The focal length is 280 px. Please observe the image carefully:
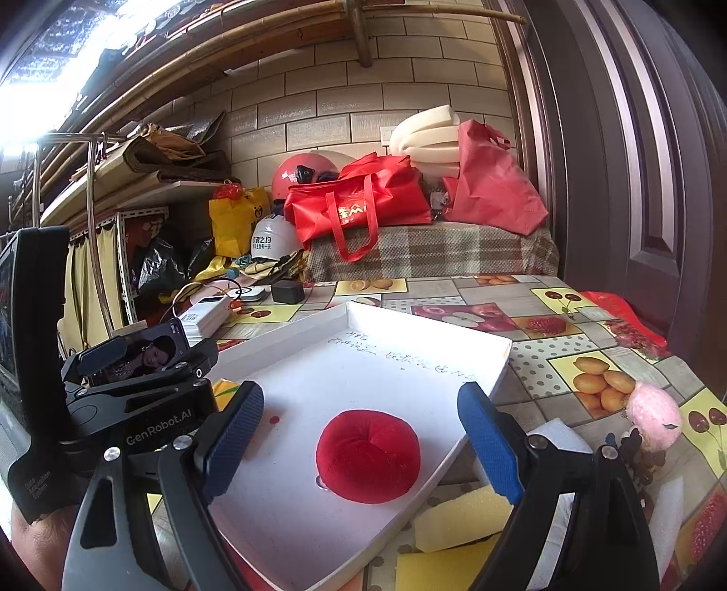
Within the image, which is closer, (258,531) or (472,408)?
(472,408)

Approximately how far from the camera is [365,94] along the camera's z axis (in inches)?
35.14

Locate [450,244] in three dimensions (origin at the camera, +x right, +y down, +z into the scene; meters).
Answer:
(0.245, -0.174, 0.723)

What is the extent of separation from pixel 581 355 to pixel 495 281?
0.317 meters

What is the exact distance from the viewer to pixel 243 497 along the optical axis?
0.155 meters

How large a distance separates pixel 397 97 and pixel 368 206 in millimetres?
626

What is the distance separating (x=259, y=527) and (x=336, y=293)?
0.504 metres

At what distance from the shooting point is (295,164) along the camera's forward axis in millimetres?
832

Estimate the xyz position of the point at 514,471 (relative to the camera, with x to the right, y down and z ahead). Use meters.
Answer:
(0.044, 0.047, 0.061)

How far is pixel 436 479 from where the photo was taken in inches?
5.80

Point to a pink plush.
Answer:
[654, 421]

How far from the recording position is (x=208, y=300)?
49.6 cm

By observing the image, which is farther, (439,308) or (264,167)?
(264,167)

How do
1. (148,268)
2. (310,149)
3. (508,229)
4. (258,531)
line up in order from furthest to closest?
(310,149) → (148,268) → (508,229) → (258,531)

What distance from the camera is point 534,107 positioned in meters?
0.605

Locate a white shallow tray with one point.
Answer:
(499, 364)

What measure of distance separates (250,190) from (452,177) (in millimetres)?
748

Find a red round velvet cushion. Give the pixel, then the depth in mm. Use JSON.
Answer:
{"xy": [367, 455], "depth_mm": 145}

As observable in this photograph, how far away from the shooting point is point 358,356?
1.136 ft

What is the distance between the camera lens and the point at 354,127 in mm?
948
